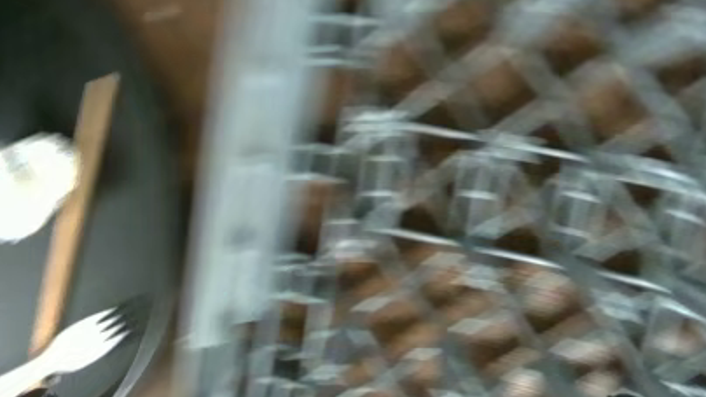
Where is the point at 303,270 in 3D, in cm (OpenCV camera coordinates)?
(-2.8, 4.0, 31.7)

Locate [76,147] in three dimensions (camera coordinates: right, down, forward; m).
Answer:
(-0.168, -0.031, 0.337)

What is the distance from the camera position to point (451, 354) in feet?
1.06

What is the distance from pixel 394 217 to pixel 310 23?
0.11 m

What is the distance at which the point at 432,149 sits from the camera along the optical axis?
0.30 metres

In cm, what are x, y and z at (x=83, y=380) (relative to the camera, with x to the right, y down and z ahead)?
(-17.3, 11.7, 35.3)

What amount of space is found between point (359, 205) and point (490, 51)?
10.5cm

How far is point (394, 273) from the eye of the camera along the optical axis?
319 mm

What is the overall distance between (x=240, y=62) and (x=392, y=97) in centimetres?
10.5

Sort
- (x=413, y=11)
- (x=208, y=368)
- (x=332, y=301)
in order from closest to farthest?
(x=208, y=368), (x=413, y=11), (x=332, y=301)

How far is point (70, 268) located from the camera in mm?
346

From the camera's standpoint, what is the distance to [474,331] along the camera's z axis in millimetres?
319

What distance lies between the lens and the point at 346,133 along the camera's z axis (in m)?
0.31

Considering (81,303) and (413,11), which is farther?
(81,303)

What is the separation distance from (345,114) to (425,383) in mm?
160

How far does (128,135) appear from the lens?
333 millimetres

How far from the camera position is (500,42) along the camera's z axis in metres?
0.29

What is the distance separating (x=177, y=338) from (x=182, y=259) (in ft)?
0.17

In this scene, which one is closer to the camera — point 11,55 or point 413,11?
point 413,11

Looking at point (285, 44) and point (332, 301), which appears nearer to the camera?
point (285, 44)

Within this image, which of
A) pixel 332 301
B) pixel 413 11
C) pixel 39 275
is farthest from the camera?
pixel 39 275

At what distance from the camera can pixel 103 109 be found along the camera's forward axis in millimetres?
333

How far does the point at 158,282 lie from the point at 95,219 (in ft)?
0.18
